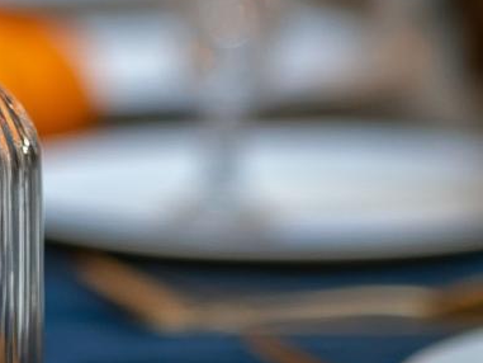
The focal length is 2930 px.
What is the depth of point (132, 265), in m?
1.35
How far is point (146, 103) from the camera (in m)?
1.91
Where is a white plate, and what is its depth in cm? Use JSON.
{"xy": [166, 60], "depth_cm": 209.1}
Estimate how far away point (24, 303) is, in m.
0.94
